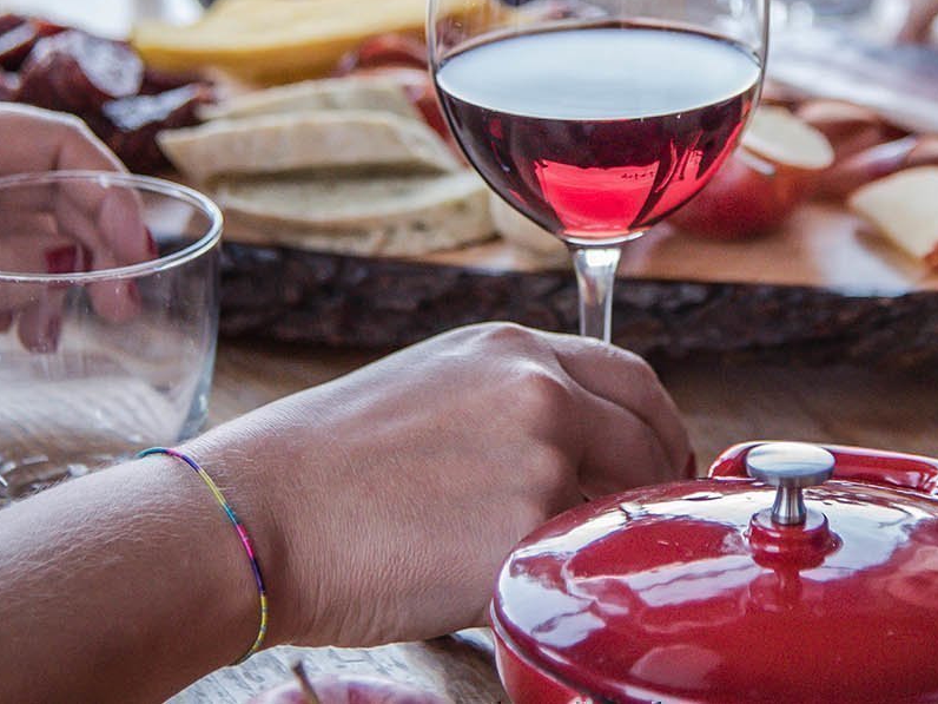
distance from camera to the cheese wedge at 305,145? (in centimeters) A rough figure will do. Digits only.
99
